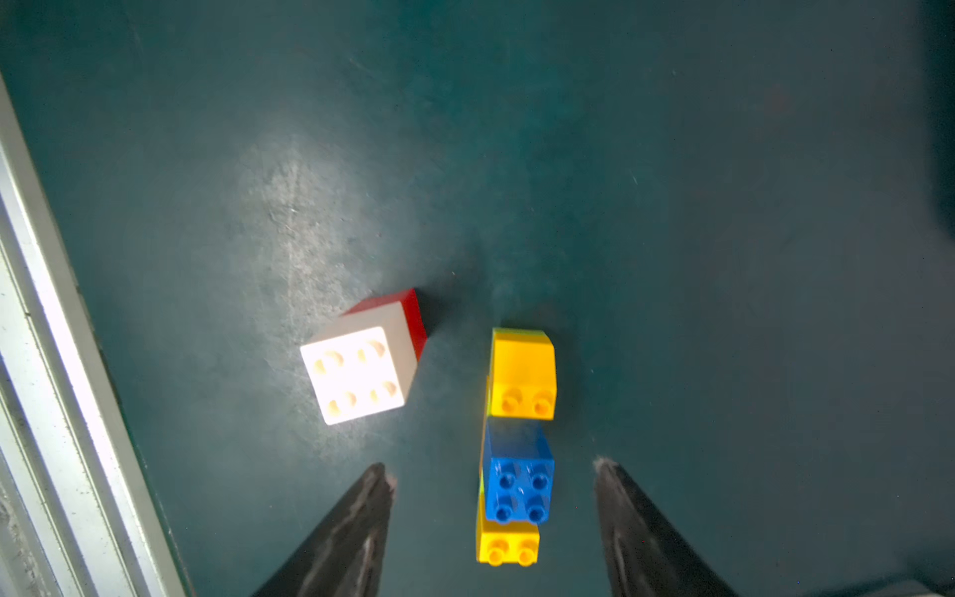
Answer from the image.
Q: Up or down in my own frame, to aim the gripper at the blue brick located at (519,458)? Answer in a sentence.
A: For pointing at the blue brick located at (519,458), the required vertical shift in the gripper frame is down.
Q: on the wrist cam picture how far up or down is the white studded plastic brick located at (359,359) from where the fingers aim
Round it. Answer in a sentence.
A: The white studded plastic brick located at (359,359) is 1cm up.
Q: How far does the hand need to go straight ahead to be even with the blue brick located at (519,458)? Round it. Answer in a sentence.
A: It's 5cm.
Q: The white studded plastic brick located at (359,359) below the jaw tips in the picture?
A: No.
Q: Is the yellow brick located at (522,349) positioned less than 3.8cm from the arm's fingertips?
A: No.
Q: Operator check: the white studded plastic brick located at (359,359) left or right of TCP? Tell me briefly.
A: left
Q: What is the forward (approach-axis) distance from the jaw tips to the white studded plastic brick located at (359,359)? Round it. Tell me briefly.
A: Roughly 4cm ahead of the tips.
